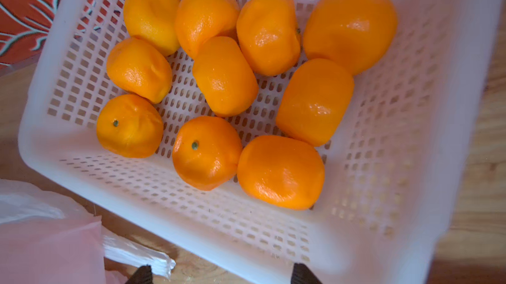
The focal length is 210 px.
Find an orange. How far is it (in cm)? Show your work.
Pixel: (353, 21)
Opposite edges: (313, 9), (390, 42)
Apparent size = √((390 - 313)² + (42 - 9)²) = 84 px
True size ≈ 6.9 cm
Distance from the camera = focal length · true size / apparent size = 210 · 6.9 / 84 = 17.2 cm
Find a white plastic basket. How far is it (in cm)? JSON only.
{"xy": [370, 231], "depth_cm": 14.3}
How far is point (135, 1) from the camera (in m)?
0.236
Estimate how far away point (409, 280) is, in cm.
11.6
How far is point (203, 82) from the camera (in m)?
0.205
